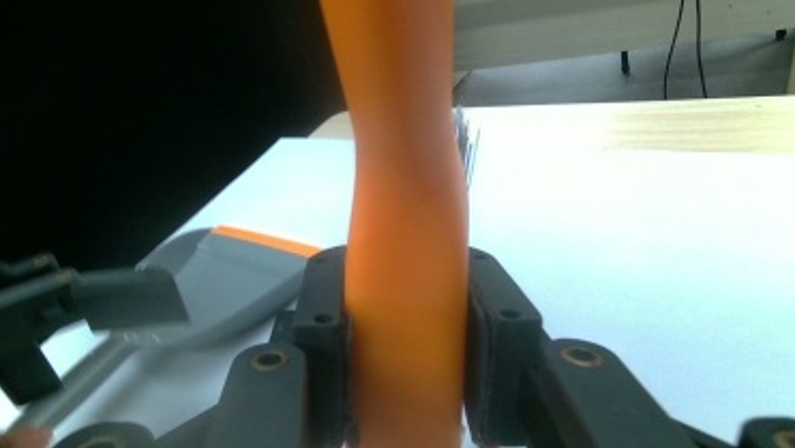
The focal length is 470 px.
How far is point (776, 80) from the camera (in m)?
1.174
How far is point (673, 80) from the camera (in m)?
1.345
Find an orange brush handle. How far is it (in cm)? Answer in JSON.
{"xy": [391, 35], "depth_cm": 7.2}
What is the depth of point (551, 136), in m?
0.409
